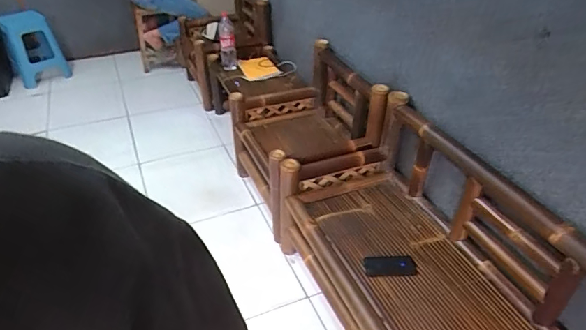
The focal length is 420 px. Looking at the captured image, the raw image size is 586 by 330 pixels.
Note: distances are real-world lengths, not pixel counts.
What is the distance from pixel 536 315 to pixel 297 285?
828mm

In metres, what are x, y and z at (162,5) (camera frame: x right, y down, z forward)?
(-0.761, -0.925, 2.489)

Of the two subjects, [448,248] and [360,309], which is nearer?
[360,309]

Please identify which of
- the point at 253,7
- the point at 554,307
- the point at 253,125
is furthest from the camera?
the point at 253,7

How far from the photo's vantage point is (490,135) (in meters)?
1.222

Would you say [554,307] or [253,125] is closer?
[554,307]

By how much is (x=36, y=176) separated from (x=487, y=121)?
125.6cm

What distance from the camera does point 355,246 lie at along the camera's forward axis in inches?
55.18

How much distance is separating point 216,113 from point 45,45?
1.079 metres

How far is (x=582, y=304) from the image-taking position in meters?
1.027

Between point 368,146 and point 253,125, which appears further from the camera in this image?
point 253,125

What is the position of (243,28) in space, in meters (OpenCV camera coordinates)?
(-0.287, -0.790, 2.473)

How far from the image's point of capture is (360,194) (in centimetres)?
155.0

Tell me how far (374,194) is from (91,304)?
1505mm

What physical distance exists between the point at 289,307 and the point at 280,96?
3.099 feet

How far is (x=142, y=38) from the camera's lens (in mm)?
2698

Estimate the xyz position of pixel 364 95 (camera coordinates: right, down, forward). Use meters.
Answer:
(0.276, -0.267, 1.649)

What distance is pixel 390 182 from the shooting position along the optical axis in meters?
1.607

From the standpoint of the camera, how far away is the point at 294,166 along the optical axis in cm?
151.0

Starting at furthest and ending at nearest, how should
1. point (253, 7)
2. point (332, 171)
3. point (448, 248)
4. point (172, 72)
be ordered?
point (172, 72) > point (253, 7) > point (332, 171) > point (448, 248)

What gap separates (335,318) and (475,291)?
50.3 cm

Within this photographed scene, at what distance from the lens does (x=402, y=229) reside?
4.694 feet

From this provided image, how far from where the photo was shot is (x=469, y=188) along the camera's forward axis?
1255mm
